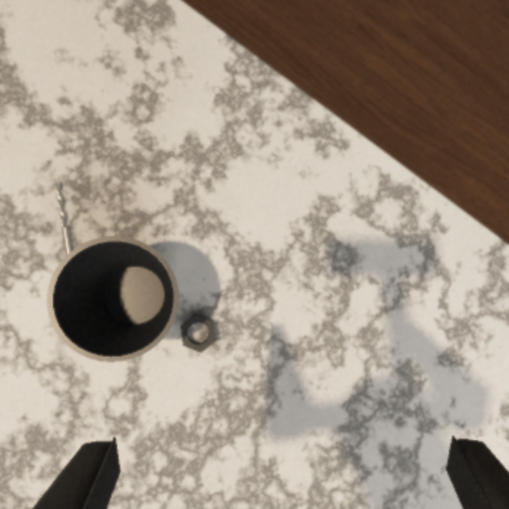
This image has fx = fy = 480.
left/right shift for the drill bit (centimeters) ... 16.2 left
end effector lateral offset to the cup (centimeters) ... 12.6 left
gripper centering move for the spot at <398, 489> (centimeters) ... 10.2 right, 24.7 down
